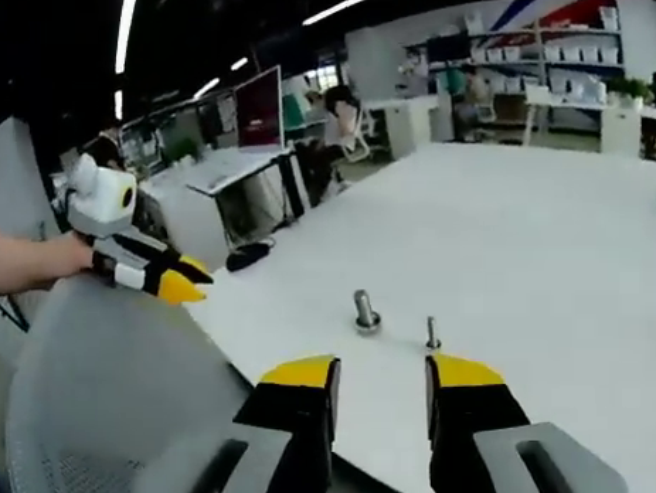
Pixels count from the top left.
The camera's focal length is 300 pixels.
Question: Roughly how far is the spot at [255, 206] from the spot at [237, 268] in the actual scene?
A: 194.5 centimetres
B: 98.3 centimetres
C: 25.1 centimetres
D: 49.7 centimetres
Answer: A

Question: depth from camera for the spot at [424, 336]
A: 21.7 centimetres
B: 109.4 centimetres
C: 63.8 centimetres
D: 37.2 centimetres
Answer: D

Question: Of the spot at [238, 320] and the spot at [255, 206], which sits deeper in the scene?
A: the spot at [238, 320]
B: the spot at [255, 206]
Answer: B

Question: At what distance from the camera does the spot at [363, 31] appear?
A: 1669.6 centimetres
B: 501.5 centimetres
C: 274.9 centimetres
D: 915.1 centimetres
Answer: B

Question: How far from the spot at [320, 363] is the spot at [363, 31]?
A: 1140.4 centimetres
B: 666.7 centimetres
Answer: B

